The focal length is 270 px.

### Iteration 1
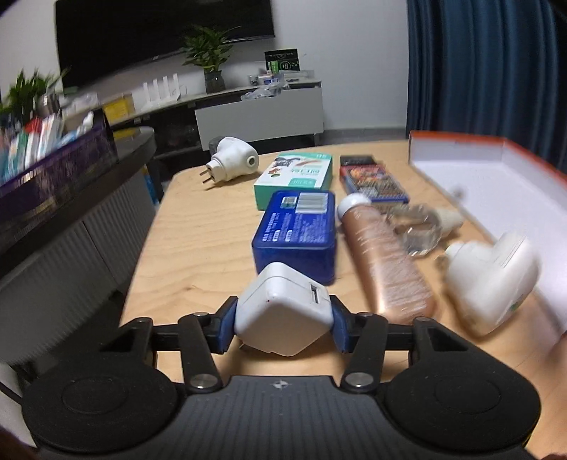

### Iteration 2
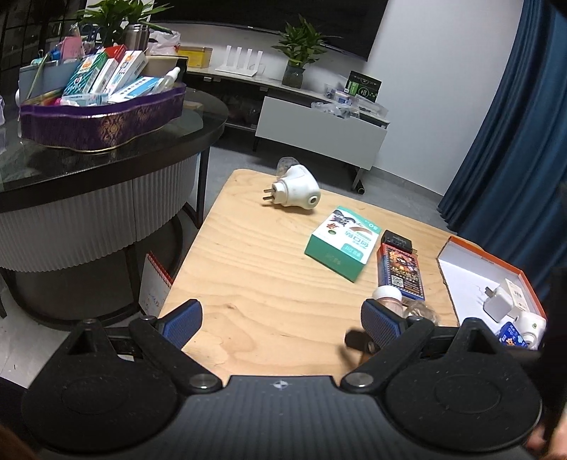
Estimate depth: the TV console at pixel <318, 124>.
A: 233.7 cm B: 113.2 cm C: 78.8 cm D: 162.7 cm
B
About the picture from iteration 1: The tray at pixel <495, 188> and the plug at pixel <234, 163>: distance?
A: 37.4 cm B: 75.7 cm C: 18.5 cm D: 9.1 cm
A
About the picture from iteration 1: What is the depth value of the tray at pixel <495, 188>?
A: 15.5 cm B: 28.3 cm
B
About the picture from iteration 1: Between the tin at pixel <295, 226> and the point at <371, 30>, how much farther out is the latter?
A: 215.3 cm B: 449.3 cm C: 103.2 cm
C
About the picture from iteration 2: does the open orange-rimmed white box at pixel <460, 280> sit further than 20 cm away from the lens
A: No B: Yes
B
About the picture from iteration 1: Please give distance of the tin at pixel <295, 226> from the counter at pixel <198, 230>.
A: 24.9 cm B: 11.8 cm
B
